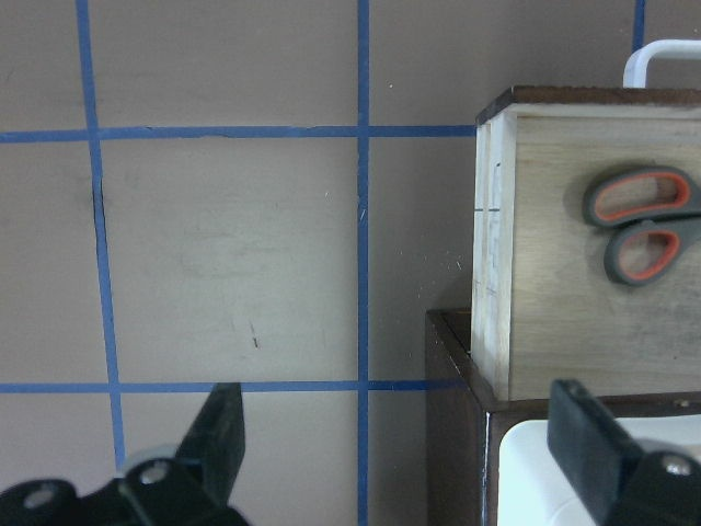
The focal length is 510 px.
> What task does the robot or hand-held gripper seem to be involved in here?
It seems to be opening or closing a drawer, or handling the item inside it.
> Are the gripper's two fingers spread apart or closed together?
They are spread apart.
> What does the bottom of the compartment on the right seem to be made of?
It seems to be made of light-coloured wood.
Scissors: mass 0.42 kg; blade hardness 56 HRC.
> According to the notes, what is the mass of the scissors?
0.42 kg
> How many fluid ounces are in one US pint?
16 fluid ounces
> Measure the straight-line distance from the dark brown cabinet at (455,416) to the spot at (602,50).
337 mm
